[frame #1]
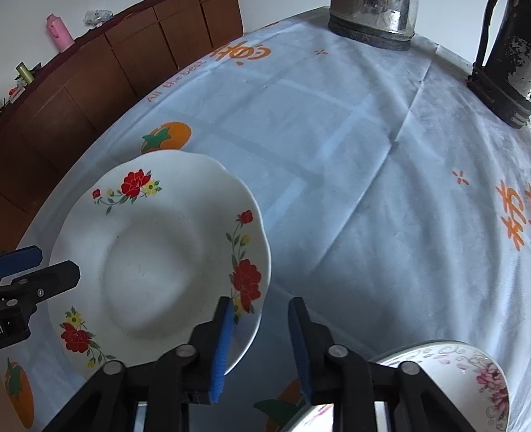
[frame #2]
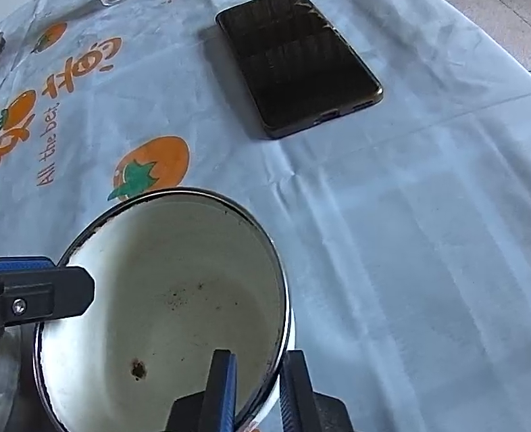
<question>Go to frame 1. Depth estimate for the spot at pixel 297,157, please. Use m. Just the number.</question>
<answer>0.198</answer>
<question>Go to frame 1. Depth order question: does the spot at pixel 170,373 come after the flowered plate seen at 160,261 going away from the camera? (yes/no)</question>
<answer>no</answer>
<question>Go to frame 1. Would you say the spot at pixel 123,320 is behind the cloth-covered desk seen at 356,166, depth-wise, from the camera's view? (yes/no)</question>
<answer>no</answer>
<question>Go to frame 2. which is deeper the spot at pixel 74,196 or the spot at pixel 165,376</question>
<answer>spot at pixel 74,196</answer>
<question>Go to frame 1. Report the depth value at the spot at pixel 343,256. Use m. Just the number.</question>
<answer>0.157</answer>
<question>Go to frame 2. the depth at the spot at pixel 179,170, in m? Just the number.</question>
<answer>0.244</answer>
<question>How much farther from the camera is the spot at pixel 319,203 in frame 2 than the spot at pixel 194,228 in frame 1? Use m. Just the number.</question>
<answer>0.037</answer>
